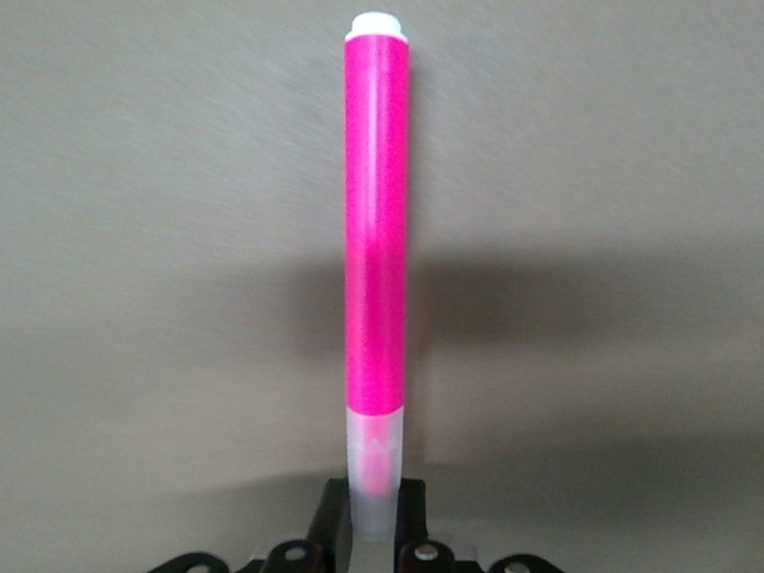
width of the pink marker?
1.4 centimetres
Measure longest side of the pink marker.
13.3 centimetres
